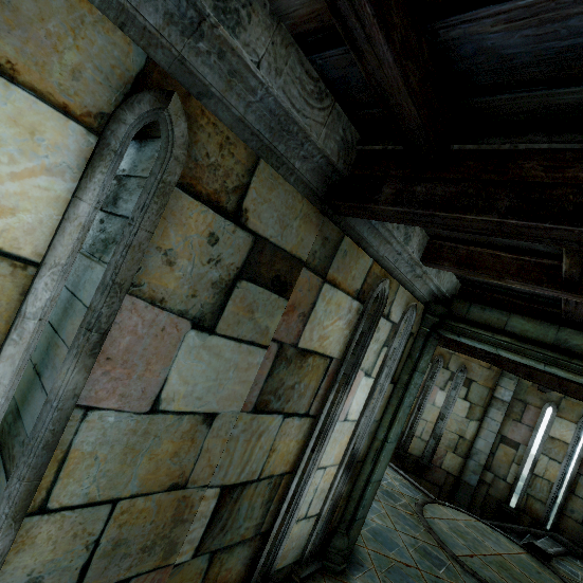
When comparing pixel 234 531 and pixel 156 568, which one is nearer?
pixel 156 568

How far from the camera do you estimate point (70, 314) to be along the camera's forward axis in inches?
70.4

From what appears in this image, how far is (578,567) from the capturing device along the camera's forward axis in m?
8.50

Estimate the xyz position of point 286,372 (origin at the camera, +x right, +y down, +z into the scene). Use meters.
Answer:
(-0.05, 0.71, 2.95)

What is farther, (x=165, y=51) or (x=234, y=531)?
(x=234, y=531)

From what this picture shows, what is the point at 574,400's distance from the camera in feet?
34.5

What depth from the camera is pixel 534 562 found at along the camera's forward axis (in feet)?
25.2

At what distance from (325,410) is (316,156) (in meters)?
2.47

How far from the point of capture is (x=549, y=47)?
1.40 meters

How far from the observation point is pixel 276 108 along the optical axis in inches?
79.5

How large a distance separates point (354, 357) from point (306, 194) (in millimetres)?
1995

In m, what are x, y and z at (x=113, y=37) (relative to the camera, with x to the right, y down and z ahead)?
(-0.77, -1.10, 1.47)

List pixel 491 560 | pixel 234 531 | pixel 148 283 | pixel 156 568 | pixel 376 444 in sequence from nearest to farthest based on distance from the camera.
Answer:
pixel 148 283 → pixel 156 568 → pixel 234 531 → pixel 376 444 → pixel 491 560

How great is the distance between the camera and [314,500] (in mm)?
4005

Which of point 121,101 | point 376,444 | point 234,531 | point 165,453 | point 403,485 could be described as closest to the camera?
point 121,101

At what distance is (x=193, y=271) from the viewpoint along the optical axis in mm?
2043

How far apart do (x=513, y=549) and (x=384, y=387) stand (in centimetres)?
704

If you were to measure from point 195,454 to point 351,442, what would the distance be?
2377 mm

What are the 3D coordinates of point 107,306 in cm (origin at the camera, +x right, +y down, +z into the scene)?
(-93, 7, 170)

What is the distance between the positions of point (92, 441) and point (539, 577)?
9.60 m

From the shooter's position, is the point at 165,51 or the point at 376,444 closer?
the point at 165,51

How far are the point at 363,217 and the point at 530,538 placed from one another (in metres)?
12.2

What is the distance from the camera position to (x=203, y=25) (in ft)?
5.28
